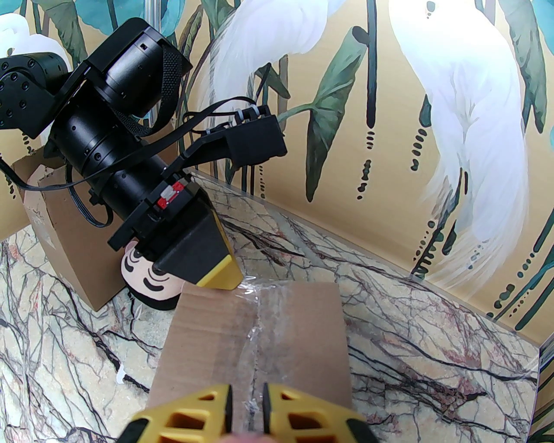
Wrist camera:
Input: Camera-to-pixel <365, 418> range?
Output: 27.0 cm from the camera.
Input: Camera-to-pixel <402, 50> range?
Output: 33.2 cm from the camera.
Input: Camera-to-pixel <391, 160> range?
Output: 43.7 cm from the camera.
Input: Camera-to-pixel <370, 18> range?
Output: 33.6 cm from the camera.
